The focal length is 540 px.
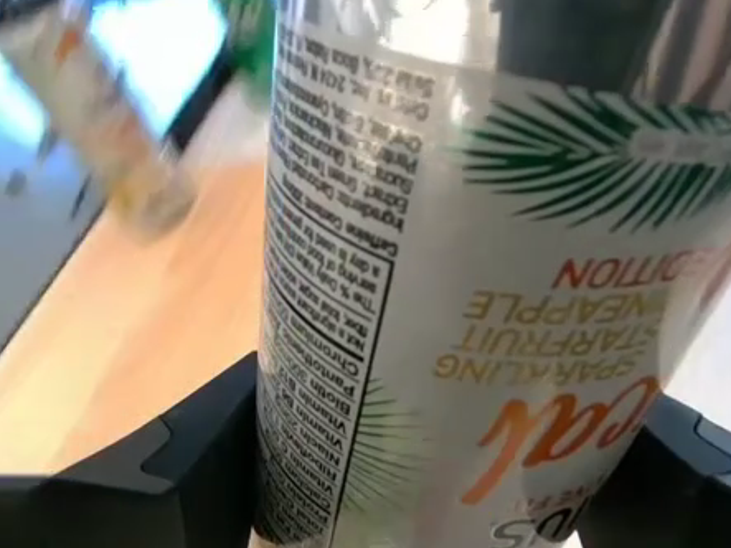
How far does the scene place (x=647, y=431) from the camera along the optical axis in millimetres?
71

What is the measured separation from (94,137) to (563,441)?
33.2 cm

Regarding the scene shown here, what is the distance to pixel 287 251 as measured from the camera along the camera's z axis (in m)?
0.063

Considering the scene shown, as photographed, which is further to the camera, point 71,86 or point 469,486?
point 71,86

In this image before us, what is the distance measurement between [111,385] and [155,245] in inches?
4.38

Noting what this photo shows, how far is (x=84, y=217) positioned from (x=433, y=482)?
2.197 m

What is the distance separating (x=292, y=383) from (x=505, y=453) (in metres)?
0.027

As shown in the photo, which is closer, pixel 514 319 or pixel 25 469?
pixel 514 319

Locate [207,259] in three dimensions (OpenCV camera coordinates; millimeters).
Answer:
(-105, -9, 347)

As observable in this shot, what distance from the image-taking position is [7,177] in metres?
2.322

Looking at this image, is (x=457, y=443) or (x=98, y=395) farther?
(x=98, y=395)

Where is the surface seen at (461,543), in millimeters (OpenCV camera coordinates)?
(12, 35, 69)

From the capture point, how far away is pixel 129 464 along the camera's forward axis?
6.1 centimetres

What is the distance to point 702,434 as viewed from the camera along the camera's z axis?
7.0 centimetres

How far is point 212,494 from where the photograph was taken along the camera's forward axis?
67 millimetres

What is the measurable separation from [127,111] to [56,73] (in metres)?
0.044

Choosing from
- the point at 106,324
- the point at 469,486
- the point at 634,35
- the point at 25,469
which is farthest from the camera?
the point at 106,324

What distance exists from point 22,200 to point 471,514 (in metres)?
2.561

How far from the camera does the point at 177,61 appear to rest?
64.2 centimetres

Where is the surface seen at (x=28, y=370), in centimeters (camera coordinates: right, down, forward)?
(-21.2, 6.1, 32.1)

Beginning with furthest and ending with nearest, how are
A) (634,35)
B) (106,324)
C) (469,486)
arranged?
1. (106,324)
2. (469,486)
3. (634,35)

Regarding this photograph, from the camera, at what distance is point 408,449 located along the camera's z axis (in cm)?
6.1

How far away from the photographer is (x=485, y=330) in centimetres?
5.4
